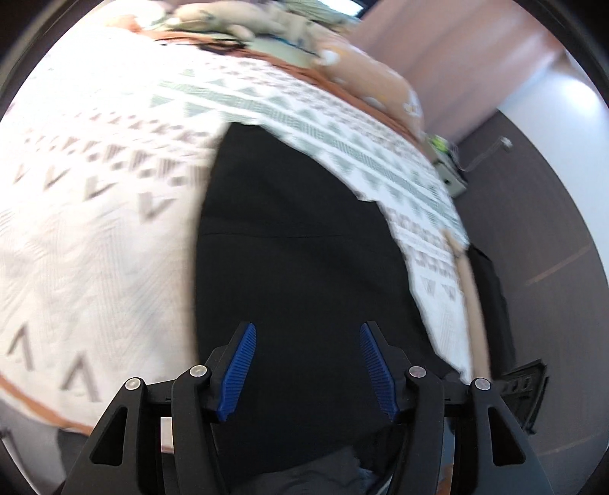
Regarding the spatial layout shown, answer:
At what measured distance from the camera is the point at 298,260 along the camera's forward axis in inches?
10.09

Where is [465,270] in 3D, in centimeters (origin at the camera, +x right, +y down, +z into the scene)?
(41.2, 1.8, 50.2)

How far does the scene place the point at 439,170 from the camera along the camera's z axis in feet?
4.29

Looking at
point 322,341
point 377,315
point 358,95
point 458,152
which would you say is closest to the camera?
point 322,341

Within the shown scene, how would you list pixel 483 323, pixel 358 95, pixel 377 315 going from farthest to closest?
pixel 358 95, pixel 483 323, pixel 377 315

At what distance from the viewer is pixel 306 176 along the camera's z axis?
1.108ft

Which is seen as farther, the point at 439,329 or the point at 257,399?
the point at 439,329

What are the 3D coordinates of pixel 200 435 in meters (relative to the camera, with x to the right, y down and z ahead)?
(-0.028, 0.046, 0.045)

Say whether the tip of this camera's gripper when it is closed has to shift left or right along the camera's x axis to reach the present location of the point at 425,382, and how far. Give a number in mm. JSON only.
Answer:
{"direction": "right", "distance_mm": 41}

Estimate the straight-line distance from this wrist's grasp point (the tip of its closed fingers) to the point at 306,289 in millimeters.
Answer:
113

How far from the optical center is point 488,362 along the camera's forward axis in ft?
1.28

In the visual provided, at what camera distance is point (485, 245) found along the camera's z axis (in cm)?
126.0

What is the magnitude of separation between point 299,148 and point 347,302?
11.75 inches

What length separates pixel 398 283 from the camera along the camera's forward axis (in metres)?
0.33

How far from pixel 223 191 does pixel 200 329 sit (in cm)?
15.4

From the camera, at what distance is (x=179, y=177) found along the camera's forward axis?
0.25 meters

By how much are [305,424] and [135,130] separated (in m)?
0.42

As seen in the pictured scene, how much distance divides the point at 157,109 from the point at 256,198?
0.27 m

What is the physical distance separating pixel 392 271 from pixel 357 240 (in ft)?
0.24

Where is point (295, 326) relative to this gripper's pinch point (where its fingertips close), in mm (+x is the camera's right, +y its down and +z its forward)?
(-10, 25, 86)

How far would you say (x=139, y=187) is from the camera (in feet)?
0.69

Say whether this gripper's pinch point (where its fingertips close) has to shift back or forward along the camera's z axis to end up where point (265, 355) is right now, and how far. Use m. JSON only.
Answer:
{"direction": "forward", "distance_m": 0.058}

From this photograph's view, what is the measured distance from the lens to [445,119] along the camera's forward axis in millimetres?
1302

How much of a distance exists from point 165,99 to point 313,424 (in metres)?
0.53

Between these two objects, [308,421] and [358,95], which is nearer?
[308,421]

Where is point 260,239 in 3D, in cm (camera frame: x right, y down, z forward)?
(-4.8, -2.6, 24.3)

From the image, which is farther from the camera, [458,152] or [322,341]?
[458,152]
